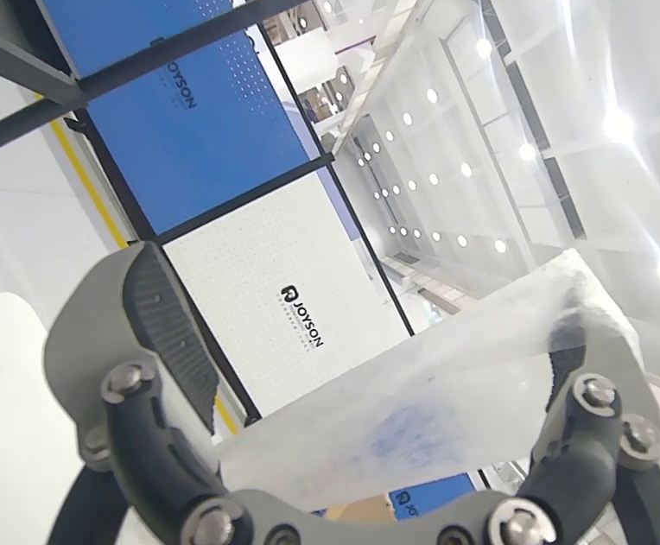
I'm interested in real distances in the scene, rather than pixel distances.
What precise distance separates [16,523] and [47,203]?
1.736 meters

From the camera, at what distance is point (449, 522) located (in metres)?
0.063

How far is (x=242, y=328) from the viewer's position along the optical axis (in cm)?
240.4

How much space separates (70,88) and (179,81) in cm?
199.4

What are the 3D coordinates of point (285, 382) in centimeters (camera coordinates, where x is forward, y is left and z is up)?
(245.1, 25.2, -63.6)

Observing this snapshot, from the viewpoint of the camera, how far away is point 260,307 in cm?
239.2

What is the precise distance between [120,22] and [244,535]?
2695 mm

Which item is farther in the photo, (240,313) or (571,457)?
(240,313)

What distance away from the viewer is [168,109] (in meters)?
2.219

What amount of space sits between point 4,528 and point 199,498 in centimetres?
36.2

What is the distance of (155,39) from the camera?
2.097 metres

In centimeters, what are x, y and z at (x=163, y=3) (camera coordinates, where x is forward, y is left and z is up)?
(213.3, 87.5, 140.7)

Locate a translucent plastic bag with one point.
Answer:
(429,394)

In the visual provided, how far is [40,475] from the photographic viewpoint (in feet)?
1.222

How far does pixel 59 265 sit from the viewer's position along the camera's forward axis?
1.618 m

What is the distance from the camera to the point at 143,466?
2.98 inches

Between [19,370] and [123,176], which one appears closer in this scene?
[19,370]

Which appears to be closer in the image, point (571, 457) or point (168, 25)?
point (571, 457)
